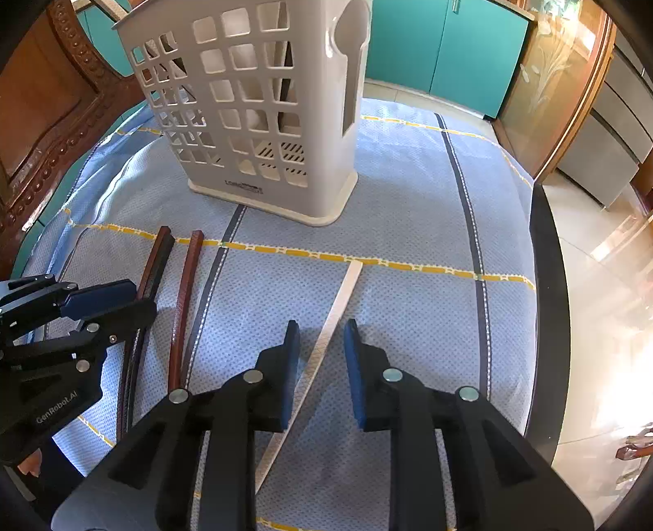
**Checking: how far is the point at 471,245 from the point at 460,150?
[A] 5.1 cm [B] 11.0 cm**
B

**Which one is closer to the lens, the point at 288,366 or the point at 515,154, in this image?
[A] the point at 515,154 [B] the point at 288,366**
B

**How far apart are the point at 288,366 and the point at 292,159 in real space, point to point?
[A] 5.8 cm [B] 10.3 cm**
B

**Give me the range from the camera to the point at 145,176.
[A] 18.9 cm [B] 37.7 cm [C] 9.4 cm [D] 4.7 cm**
A

